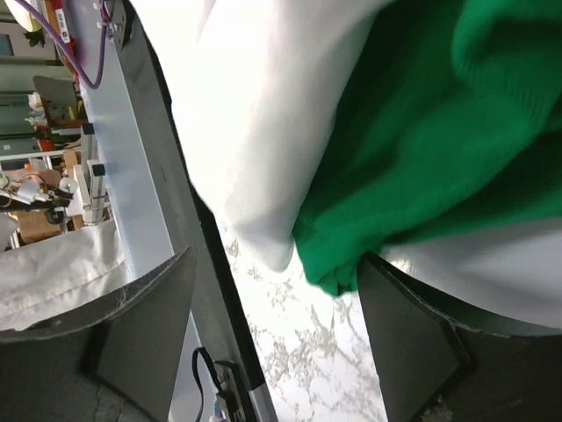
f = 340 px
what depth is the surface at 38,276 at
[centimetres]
104.0 cm
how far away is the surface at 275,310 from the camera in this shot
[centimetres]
26.6 cm
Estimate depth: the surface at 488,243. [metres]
0.122 m
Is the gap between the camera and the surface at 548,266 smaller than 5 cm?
No
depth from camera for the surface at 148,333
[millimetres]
95 mm
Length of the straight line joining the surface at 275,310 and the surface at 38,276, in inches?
42.3 in
